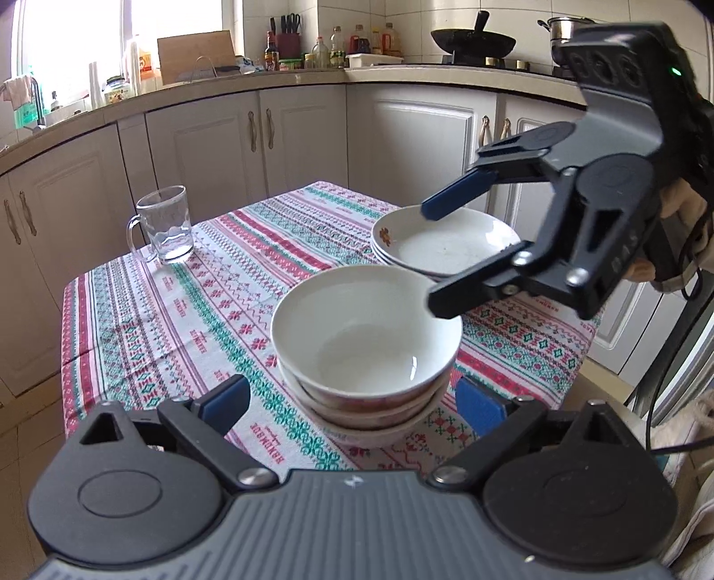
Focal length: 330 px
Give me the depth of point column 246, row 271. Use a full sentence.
The distance between the lens and point column 246, row 271 is 417 mm.
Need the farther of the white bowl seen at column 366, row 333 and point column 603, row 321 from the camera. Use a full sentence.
Out of the white bowl seen at column 366, row 333 and point column 603, row 321, the one further from the camera is point column 603, row 321.
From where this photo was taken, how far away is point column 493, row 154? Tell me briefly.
Point column 493, row 154 is at a depth of 203 mm.
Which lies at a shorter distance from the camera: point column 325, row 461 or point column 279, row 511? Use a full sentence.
Comparing how far point column 325, row 461 and point column 279, row 511 are from the camera, the nearer is point column 279, row 511.
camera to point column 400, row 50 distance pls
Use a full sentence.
Point column 400, row 50 has a depth from the camera of 1317 mm.
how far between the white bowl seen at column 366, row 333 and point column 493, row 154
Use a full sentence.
Measured in 3D, the distance from the white bowl seen at column 366, row 333 to point column 493, row 154 is 157 mm.
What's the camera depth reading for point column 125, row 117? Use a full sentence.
The z-distance from the camera to point column 125, row 117 is 656 mm.
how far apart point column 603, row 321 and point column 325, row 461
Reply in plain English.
Straight-line distance, point column 603, row 321 to point column 325, row 461: 928 mm.
